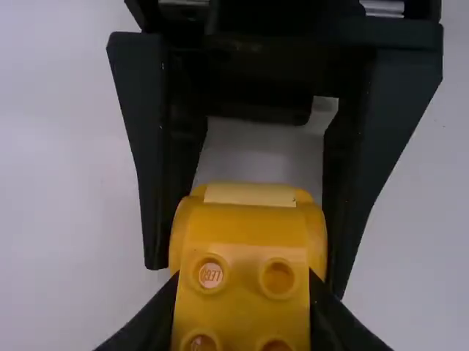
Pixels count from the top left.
The studded yellow block near (x=248, y=240) relative to the end effector axis, up/down, as seen from the wrist camera?
Answer:
1.0 inches up
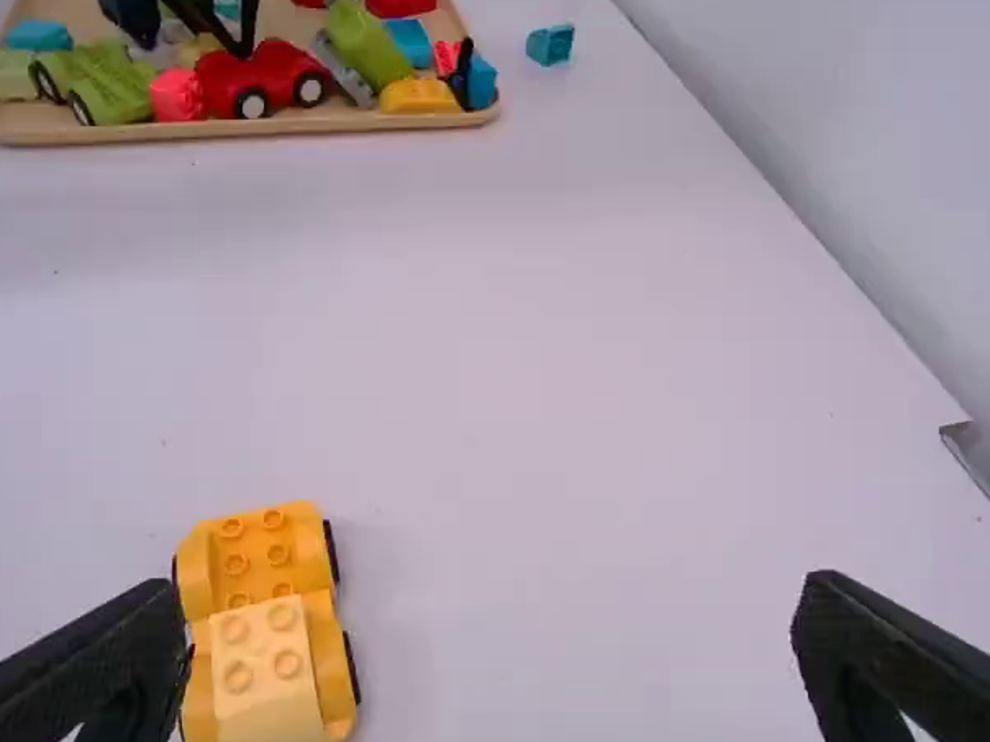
The pale yellow block near (x=266, y=700) relative to the end effector axis, up/down, as seen from the wrist camera?
Answer:
4.5 inches down
